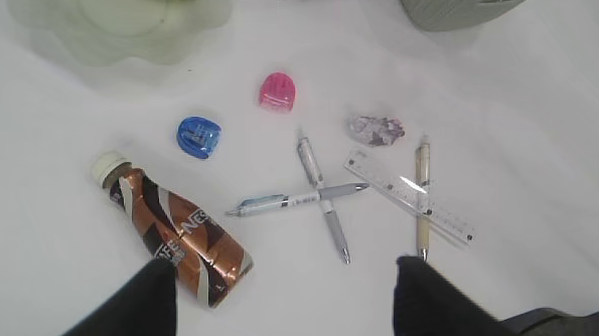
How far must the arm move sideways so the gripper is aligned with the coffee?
Left: 3.5 in.

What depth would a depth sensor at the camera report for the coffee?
~16.3 in.

